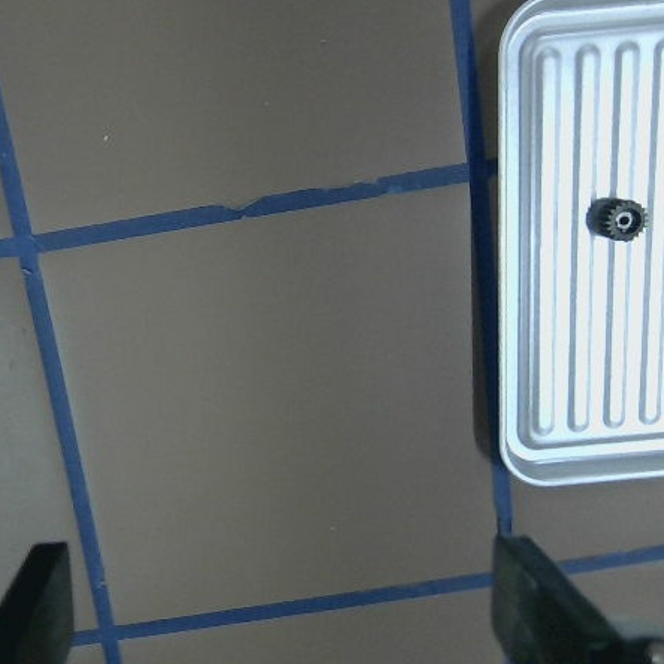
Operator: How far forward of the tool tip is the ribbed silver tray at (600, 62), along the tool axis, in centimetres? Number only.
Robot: 20.2
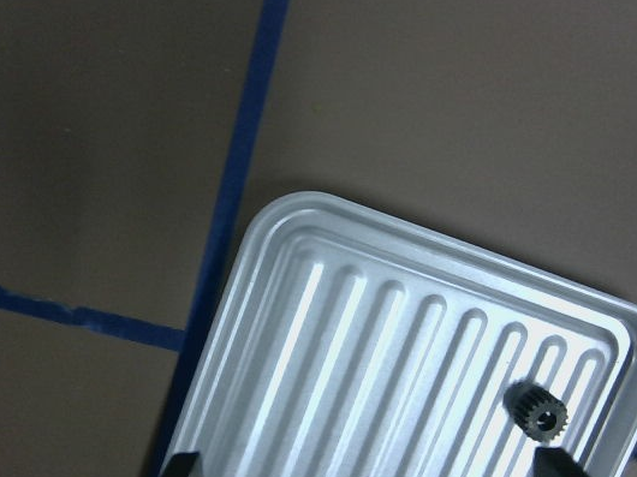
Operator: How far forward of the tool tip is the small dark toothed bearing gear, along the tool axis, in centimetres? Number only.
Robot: 8.4
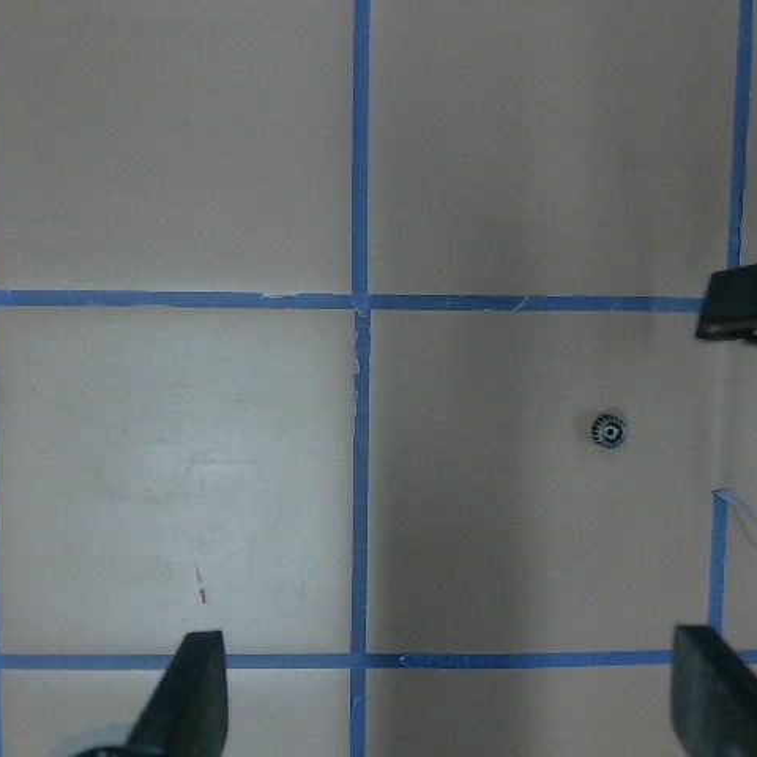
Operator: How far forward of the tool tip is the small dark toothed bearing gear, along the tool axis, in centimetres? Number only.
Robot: 32.0
